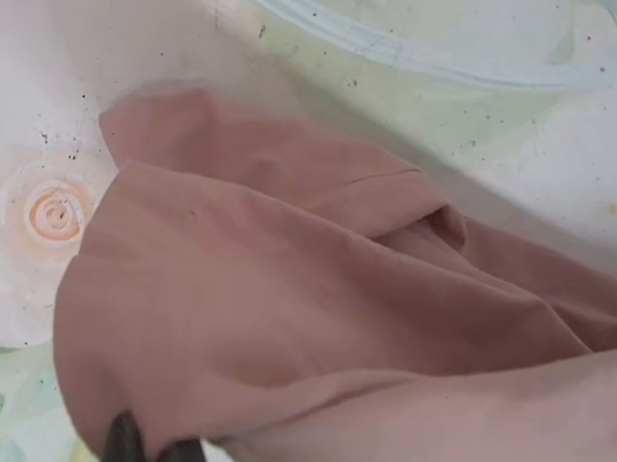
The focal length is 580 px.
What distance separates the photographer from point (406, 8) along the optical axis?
357 mm

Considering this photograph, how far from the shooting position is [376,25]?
349 millimetres

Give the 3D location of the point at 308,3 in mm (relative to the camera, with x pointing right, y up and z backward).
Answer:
(0, 125, -337)

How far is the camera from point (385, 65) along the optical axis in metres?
0.348

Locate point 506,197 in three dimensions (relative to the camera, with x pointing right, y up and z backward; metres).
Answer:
(0.104, 0.021, -0.364)

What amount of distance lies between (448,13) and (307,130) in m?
0.122

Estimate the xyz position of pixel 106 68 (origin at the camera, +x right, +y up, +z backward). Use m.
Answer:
(-0.108, 0.081, -0.293)

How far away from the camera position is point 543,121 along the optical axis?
1.240 ft

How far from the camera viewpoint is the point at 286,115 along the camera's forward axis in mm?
324

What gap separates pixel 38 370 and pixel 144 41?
0.168 metres

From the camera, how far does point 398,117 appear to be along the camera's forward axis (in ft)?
1.141

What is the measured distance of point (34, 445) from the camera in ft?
0.879

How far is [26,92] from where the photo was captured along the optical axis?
0.277 meters

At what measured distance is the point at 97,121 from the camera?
0.289 meters
